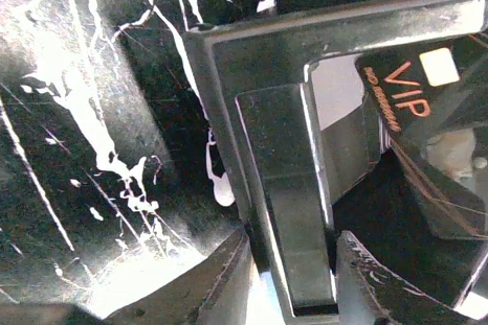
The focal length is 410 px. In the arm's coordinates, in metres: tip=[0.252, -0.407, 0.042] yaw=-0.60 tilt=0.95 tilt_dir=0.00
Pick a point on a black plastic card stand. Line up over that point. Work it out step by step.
Black plastic card stand: pixel (252, 56)
Going straight down, the gripper lands at: (239, 214)
Error right in the image ≈ -0.032 m (as if seen from straight overhead; perspective puts the point's pixel right of the landing spot)
Error up in the image ≈ 0.066 m
Image right, in the arm's axes = (cos(yaw), sin(yaw)) = (cos(-0.60), sin(-0.60)) = (0.825, -0.565)
Image up, in the arm's axes = (-sin(yaw), cos(yaw)) = (0.565, 0.825)
Move = error right × image right + error up × image up = -0.032 × (0.825, -0.565) + 0.066 × (0.565, 0.825) = (0.011, 0.073) m
Target = tip + move = (0.252, -0.407) + (0.011, 0.073) = (0.263, -0.334) m
Length of the move = √(0.011² + 0.073²) = 0.074 m
Lined up before the move (within 0.02 m)? 0.074 ≥ 0.02, so no
